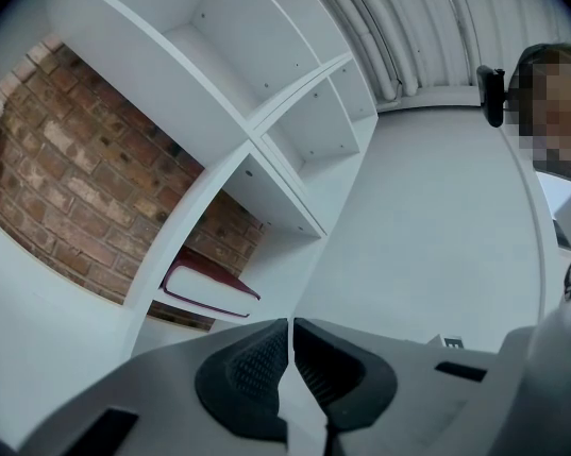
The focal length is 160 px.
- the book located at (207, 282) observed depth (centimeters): 20.4
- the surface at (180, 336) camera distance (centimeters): 36.4
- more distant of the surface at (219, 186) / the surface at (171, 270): surface at (219, 186)
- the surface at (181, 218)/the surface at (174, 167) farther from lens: surface at (174, 167)
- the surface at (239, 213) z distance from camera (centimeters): 56.7
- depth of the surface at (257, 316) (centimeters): 35.7
